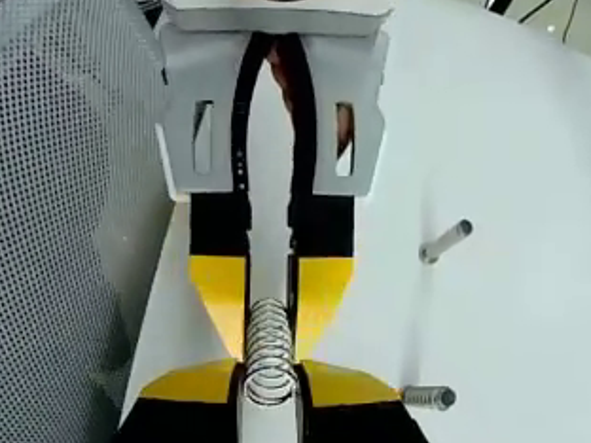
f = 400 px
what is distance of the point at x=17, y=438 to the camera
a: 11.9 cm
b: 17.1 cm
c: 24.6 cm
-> b
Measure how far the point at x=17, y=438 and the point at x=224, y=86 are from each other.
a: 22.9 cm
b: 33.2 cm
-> a
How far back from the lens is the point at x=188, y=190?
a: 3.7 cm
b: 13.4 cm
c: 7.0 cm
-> b
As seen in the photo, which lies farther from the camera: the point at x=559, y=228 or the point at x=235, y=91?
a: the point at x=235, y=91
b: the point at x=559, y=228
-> b
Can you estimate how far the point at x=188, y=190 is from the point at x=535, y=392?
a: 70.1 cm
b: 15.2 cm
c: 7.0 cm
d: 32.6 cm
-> d
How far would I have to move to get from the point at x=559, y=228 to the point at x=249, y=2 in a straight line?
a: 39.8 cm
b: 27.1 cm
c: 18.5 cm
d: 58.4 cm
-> a
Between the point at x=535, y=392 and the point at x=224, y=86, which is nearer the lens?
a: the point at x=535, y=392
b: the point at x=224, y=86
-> b
